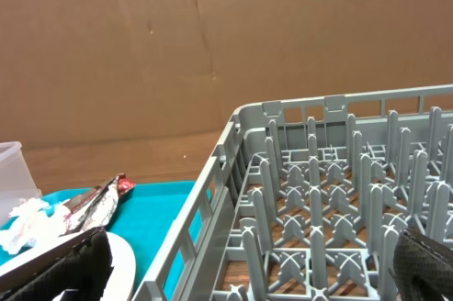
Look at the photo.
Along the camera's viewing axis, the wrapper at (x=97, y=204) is 40.3 cm out.
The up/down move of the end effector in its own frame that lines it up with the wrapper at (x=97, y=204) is 18.2 cm down.
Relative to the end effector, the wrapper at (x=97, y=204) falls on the left.
